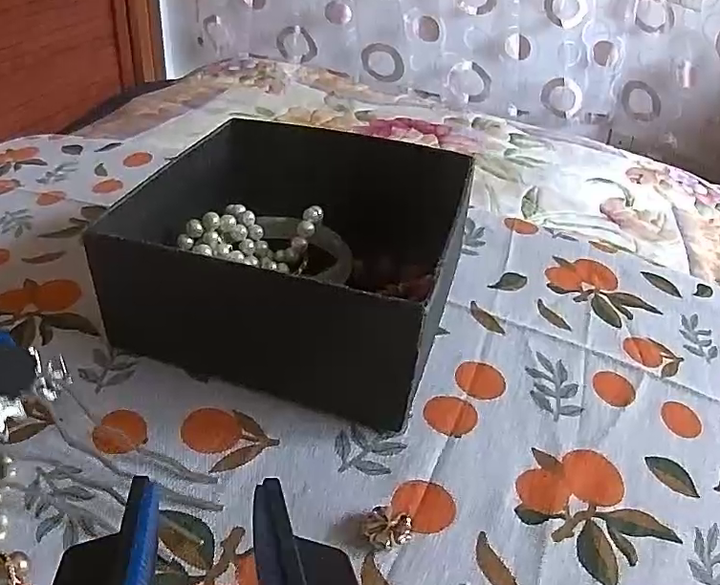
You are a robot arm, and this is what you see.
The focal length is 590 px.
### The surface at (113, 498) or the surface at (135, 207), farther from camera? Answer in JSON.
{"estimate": "surface at (135, 207)"}

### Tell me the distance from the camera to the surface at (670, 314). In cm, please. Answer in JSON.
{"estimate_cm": 28.4}

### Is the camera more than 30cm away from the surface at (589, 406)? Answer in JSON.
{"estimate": false}

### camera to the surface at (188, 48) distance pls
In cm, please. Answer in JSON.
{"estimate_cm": 219.0}

